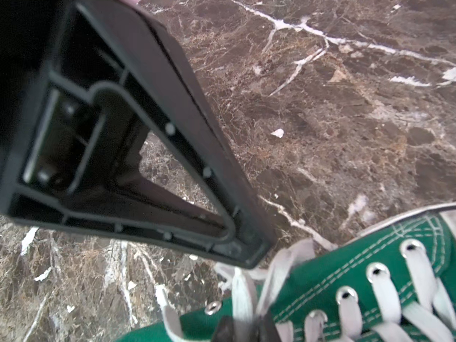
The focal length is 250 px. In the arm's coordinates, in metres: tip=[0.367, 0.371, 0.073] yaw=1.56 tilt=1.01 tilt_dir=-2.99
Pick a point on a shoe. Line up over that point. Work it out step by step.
Shoe: pixel (450, 312)
Going straight down, the gripper lands at: (243, 330)
Gap right in the image ≈ 0.080 m
Gap up in the image ≈ 0.005 m
Image right, in the arm's axes = (cos(yaw), sin(yaw)) = (cos(1.56), sin(1.56)) = (0.011, 1.000)
Image up, in the arm's axes = (-sin(yaw), cos(yaw)) = (-1.000, 0.011)
Move = gap right × image right + gap up × image up = 0.080 × (0.011, 1.000) + 0.005 × (-1.000, 0.011) = (-0.004, 0.080) m
Target = tip + move = (0.367, 0.371) + (-0.004, 0.080) = (0.363, 0.451) m
Distance to move = √((-0.004)² + 0.080²) = 0.080 m
Lined up before the move (within 0.02 m)? 0.080 ≥ 0.02, so no
